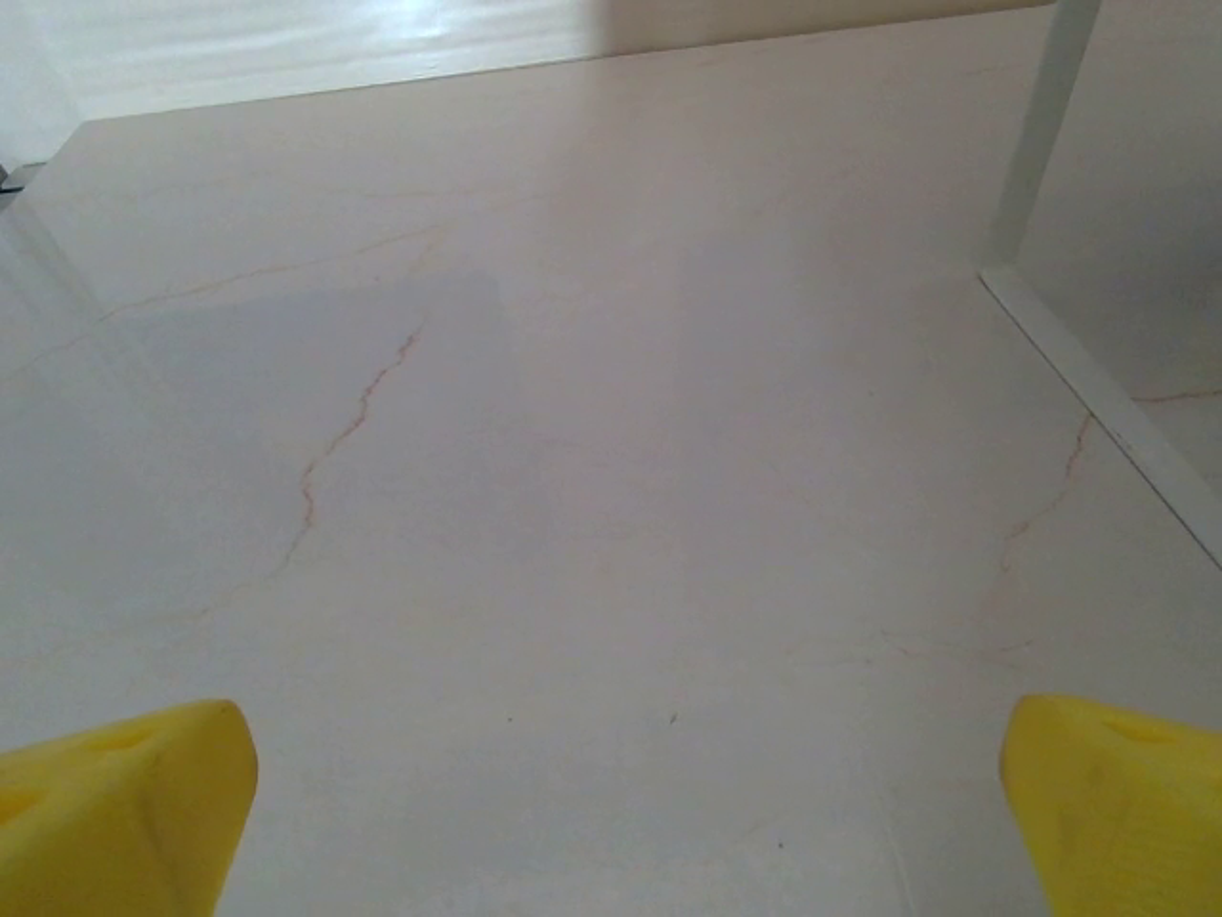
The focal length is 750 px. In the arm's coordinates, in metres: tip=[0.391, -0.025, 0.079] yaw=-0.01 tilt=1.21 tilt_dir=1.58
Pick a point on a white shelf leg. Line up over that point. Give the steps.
White shelf leg: at (1032, 134)
Spot straight below the gripper: (647, 883)
Error right in the picture ≈ 0.119 m
Error up in the picture ≈ 0.175 m
Picture right, in the arm's axes = (cos(yaw), sin(yaw)) = (cos(-0.01), sin(-0.01)) = (1.000, -0.010)
Picture up, in the arm's axes = (-sin(yaw), cos(yaw)) = (0.010, 1.000)
Move = error right × picture right + error up × picture up = 0.119 × (1.000, -0.010) + 0.175 × (0.010, 1.000) = (0.121, 0.174) m
Goal = tip + move = (0.391, -0.025) + (0.121, 0.174) = (0.512, 0.149) m
Distance to move = √(0.121² + 0.174²) = 0.212 m
Lined up before the move (within 0.02 m)? 0.212 ≥ 0.02, so no
